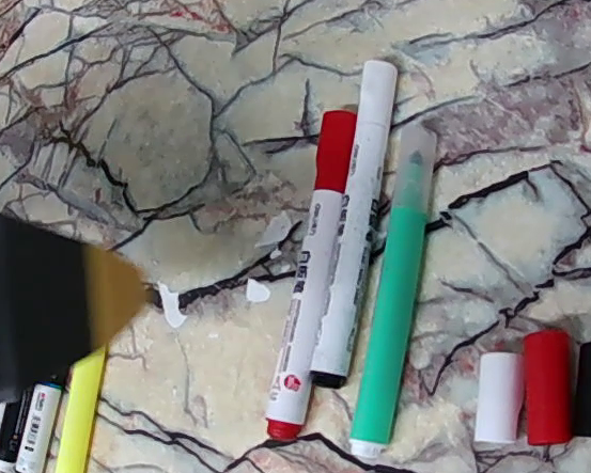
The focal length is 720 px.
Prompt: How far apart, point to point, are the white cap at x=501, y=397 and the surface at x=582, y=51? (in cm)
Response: The estimated distance from the surface at x=582, y=51 to the white cap at x=501, y=397 is 14.0 centimetres.

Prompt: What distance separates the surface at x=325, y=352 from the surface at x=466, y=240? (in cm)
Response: Taking depth into account, the surface at x=325, y=352 and the surface at x=466, y=240 are 7.1 centimetres apart.

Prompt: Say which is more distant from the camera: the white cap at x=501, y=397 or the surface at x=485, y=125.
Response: Depth comparison of the white cap at x=501, y=397 and the surface at x=485, y=125: the farther is the surface at x=485, y=125.

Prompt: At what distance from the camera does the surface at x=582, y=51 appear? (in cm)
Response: The camera sees the surface at x=582, y=51 at a depth of 26.7 centimetres.

